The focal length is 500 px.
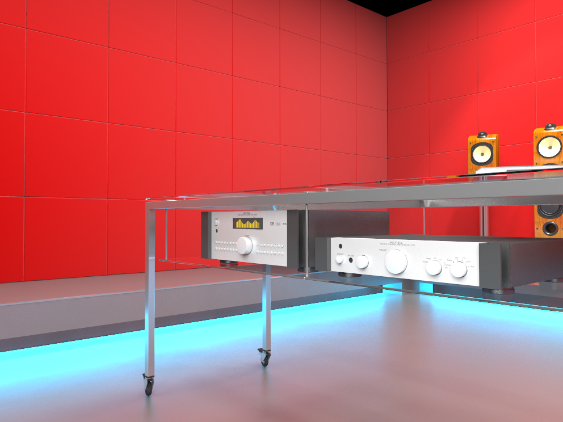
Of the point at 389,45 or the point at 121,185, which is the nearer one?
the point at 121,185

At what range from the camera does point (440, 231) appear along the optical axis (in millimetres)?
4805

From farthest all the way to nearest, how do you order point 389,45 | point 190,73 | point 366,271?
point 389,45, point 190,73, point 366,271

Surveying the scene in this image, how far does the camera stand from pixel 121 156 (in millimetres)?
3358

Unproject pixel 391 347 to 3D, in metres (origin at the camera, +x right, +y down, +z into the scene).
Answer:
(0.53, 0.65, 2.42)

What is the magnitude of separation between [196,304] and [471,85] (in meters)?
3.29

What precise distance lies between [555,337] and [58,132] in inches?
120

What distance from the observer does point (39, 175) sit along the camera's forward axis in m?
3.02

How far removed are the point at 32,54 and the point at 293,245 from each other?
2.55 metres

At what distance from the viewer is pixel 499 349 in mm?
2374

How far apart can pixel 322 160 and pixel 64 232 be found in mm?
2373

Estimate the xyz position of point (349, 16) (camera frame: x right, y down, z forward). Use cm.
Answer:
(67, -190, 492)

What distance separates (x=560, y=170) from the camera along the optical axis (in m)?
0.74

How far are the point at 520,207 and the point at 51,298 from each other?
3655 millimetres

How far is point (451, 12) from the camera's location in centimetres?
474

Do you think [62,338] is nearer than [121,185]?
Yes

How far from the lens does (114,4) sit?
334 cm

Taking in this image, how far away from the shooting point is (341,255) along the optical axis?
3.69ft

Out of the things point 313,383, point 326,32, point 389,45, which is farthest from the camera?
point 389,45

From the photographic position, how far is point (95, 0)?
326cm

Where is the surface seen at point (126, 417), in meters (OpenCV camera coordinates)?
(-0.48, 0.64, 1.56)

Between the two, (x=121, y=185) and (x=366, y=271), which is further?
(x=121, y=185)

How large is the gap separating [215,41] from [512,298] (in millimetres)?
3468
